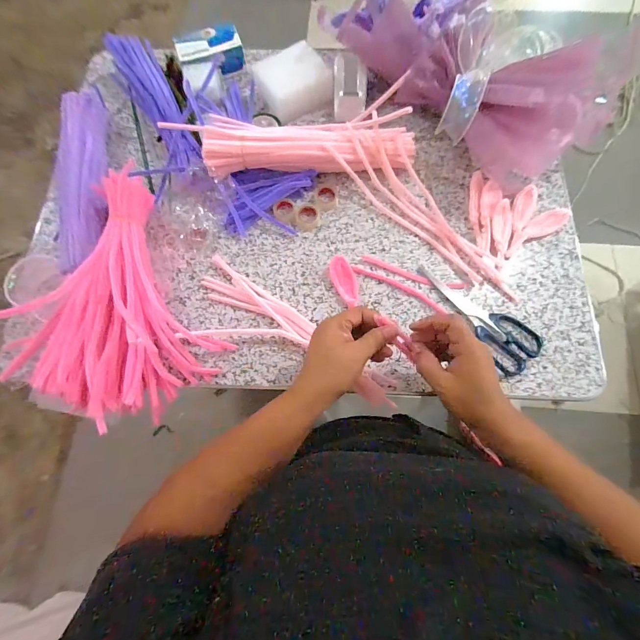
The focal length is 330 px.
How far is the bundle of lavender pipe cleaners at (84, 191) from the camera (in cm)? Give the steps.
Edges: (73, 91), (73, 271)
Actual size across the view ≈ 26.0 cm
Size in pixels = 271 − 91 = 180 px
Depth = focal length × actual size / size in pixels = 330 × 26.0 / 180 = 47.7 cm
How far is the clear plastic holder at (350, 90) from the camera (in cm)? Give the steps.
Edges: (348, 51), (348, 121)
Actual size across the view ≈ 11.1 cm
Size in pixels = 121 − 51 = 70 px
Depth = focal length × actual size / size in pixels = 330 × 11.1 / 70 = 52.3 cm
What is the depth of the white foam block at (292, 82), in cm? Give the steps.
Edges: (260, 100), (331, 67)
Actual size across the view ≈ 12.5 cm
Size in pixels = √((331 − 260)² + (100 − 67)²) = 78 px
Depth = focal length × actual size / size in pixels = 330 × 12.5 / 78 = 52.9 cm
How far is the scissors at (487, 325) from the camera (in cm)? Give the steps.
Edges: (421, 265), (510, 377)
Actual size across the view ≈ 19.3 cm
Size in pixels = √((510 − 421)² + (377 − 265)²) = 143 px
Depth = focal length × actual size / size in pixels = 330 × 19.3 / 143 = 44.5 cm
